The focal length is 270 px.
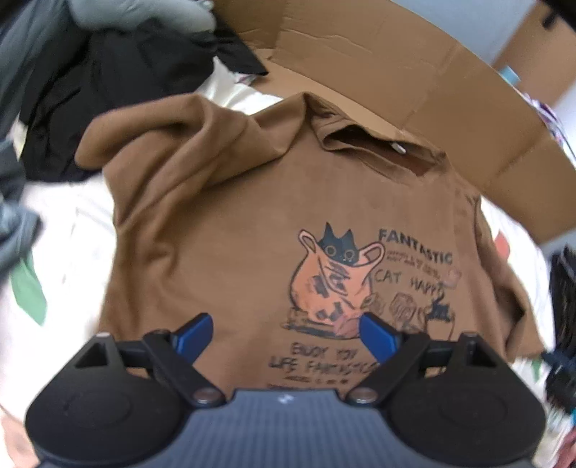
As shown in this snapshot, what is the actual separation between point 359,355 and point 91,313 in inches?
9.71

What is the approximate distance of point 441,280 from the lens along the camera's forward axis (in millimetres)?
291

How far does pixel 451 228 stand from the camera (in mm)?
335

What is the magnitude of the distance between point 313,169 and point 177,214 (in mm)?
163

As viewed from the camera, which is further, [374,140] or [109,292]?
[374,140]

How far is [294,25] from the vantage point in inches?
14.18

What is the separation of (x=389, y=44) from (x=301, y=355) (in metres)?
0.476

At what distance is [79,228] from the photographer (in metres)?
0.201

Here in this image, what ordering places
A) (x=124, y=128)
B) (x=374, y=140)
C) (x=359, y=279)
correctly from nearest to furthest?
(x=124, y=128), (x=359, y=279), (x=374, y=140)

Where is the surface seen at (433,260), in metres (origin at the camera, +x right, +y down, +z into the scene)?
(0.180, 0.013, 0.298)

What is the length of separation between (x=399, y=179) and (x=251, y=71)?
0.295m

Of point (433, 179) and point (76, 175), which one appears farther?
point (433, 179)

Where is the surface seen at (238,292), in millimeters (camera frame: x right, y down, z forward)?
(-43, 36, 224)

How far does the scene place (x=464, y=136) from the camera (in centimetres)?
37.9

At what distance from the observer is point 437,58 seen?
0.298 m

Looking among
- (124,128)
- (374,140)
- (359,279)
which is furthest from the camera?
(374,140)

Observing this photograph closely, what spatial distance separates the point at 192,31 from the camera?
0.258 meters

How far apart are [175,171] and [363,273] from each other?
202 mm

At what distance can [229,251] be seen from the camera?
9.31 inches

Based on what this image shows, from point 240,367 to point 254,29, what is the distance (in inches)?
22.69

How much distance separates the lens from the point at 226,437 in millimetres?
44

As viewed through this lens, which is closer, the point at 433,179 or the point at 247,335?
the point at 247,335

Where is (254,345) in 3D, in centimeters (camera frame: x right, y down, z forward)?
(-2.8, 7.8, 20.9)
